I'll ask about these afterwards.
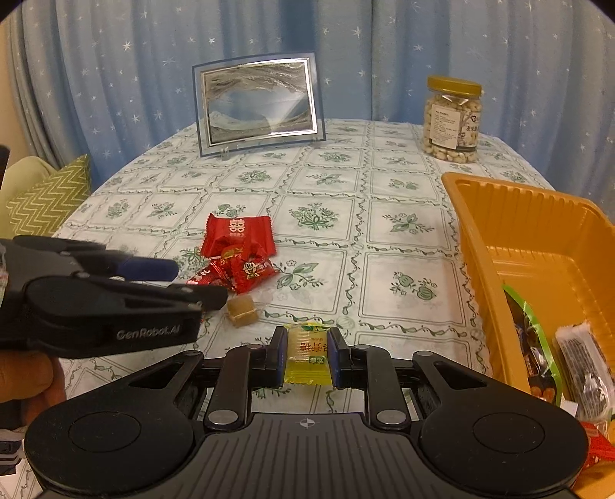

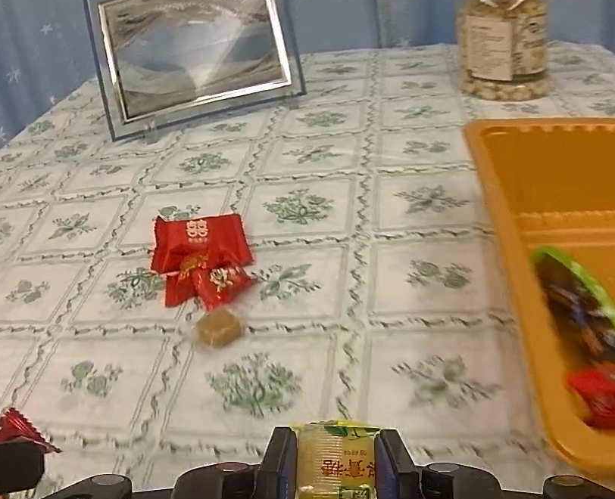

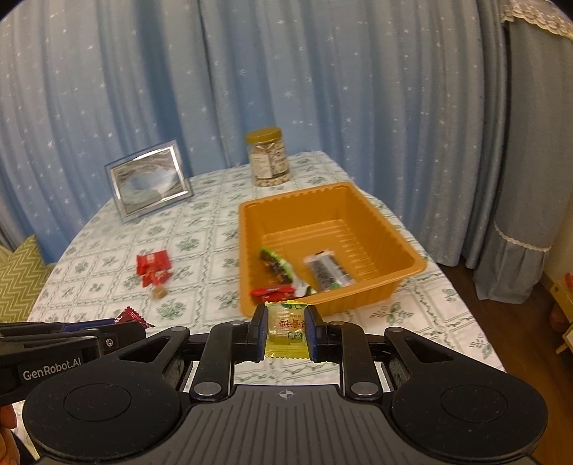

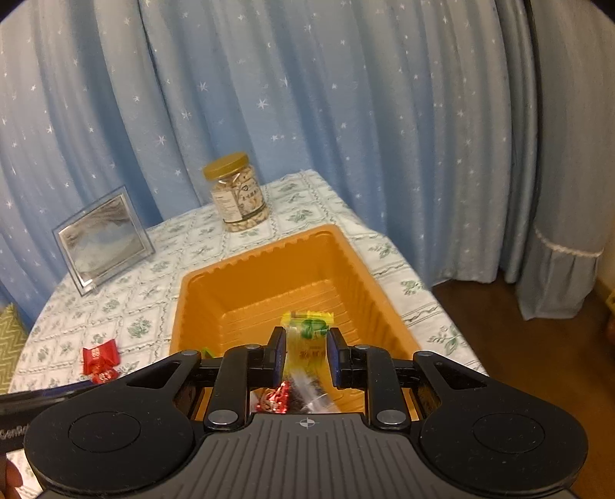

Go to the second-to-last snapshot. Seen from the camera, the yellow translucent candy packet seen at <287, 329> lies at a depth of 13 centimeters.
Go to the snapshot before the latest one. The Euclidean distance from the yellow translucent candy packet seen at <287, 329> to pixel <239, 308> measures 25 centimeters.
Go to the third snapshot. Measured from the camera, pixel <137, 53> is 63 centimeters away.
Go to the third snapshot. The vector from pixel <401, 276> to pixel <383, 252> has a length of 9 centimeters.
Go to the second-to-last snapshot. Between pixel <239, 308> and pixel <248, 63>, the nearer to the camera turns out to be pixel <239, 308>.
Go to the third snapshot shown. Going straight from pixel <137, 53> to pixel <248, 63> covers 40 centimeters.
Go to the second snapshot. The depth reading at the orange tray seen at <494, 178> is 31 centimeters.
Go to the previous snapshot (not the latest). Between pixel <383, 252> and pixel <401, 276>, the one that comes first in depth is pixel <401, 276>.
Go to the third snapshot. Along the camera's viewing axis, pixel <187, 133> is 80 centimeters out.
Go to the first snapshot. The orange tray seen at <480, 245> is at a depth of 16 centimeters.
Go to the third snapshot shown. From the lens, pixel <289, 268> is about 37 centimeters away.
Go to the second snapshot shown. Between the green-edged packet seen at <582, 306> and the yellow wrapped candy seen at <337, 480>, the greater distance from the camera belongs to the green-edged packet.
